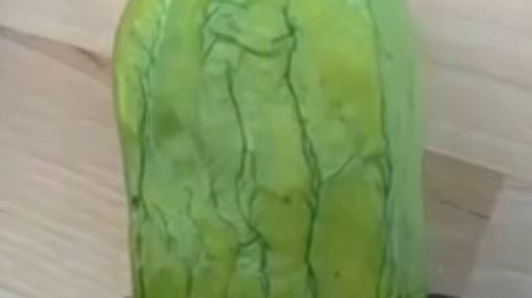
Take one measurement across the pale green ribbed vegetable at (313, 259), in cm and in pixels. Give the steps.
Actual size: about 3.7 cm
Endpoints: (131, 267), (427, 255)
Size in the image = sqrt((427 - 131)^2 + (267 - 255)^2) = 296 px
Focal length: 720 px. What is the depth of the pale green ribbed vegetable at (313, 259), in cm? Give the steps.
Distance = focal length * actual size / size in the image = 720 * 3.7 / 296 = 9.0 cm
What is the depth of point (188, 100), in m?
0.084
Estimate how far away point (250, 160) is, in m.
0.084
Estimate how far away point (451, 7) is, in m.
0.099
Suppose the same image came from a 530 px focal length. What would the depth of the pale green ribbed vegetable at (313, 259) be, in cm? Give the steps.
Distance = focal length * actual size / size in the image = 530 * 3.7 / 296 = 6.6 cm
